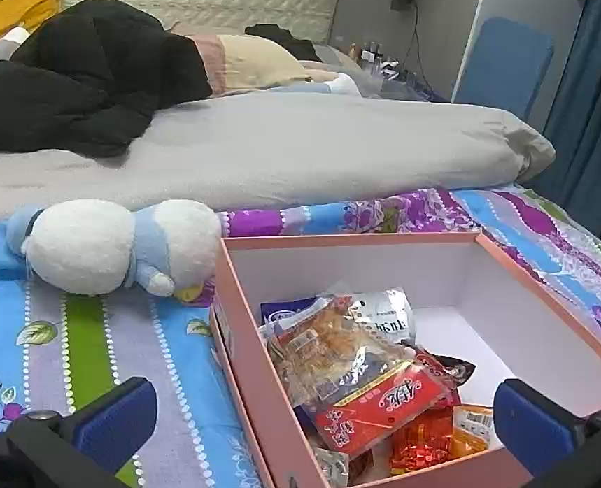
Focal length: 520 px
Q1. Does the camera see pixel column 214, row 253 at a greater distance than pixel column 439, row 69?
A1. No.

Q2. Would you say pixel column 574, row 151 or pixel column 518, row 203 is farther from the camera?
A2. Pixel column 574, row 151.

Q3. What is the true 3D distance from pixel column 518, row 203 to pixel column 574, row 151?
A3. 66.6 inches.

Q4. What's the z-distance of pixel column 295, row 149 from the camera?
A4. 36.1 inches.

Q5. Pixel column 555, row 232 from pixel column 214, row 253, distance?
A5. 29.3 inches.

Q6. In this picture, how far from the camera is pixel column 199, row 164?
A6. 32.1 inches.

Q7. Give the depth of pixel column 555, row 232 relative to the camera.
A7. 39.3 inches.

